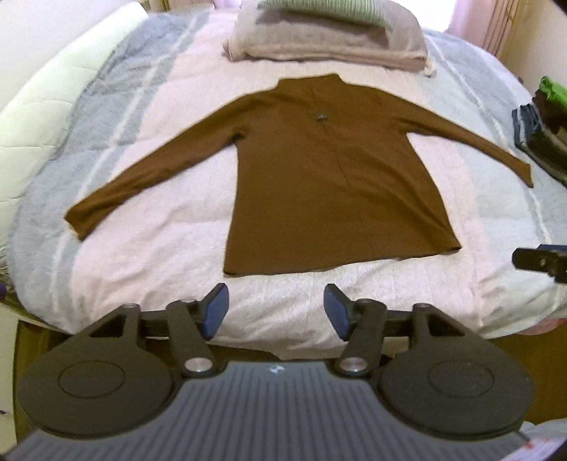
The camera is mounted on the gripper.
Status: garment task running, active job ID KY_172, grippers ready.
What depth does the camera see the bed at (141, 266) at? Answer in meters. Around 0.441 m.
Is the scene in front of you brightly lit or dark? The scene is brightly lit.
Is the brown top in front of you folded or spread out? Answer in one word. Spread
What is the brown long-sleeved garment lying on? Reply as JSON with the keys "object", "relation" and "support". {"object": "brown long-sleeved garment", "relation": "on", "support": "bed"}
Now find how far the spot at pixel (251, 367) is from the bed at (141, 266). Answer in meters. Around 0.450 m.
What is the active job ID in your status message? The active job ID is KY_172.
